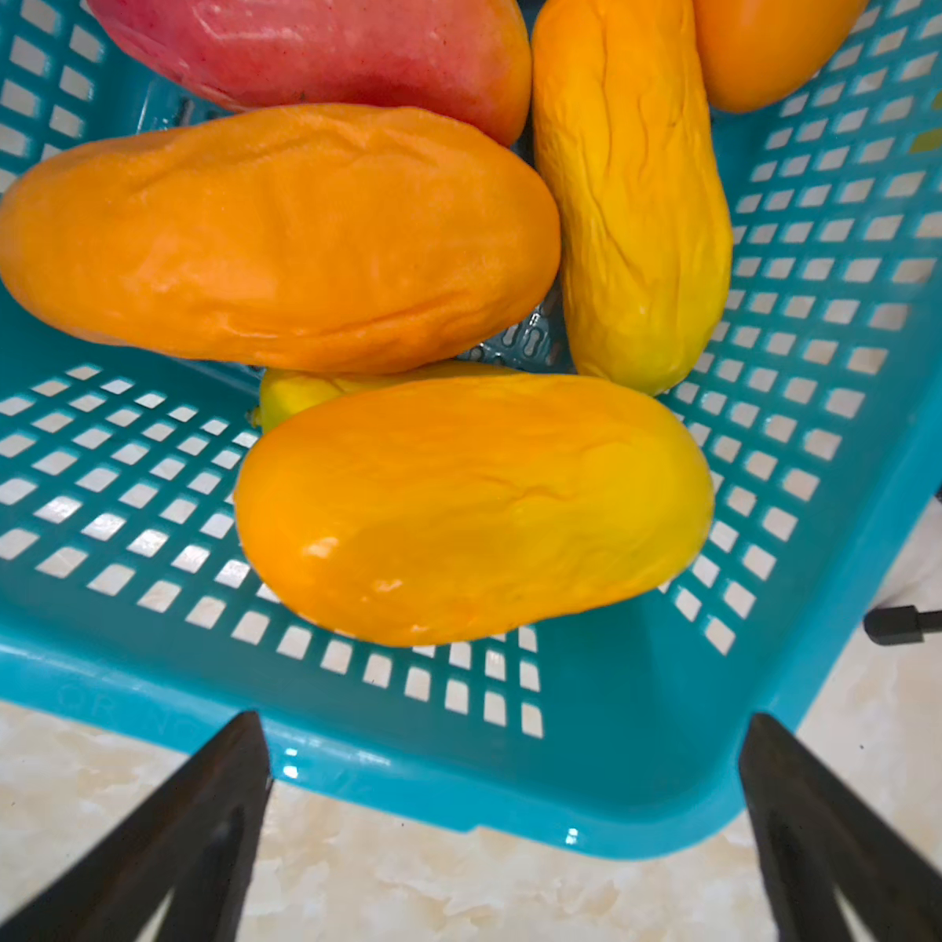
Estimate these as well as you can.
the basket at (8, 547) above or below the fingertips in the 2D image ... Above.
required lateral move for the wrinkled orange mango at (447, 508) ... Left.
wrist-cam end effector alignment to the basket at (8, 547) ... Left: 10.7 centimetres, up: 2.1 centimetres.
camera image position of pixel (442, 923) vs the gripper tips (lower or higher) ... Lower.
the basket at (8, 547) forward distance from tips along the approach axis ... 2.8 centimetres.
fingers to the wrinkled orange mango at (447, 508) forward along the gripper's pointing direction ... 2.7 centimetres.
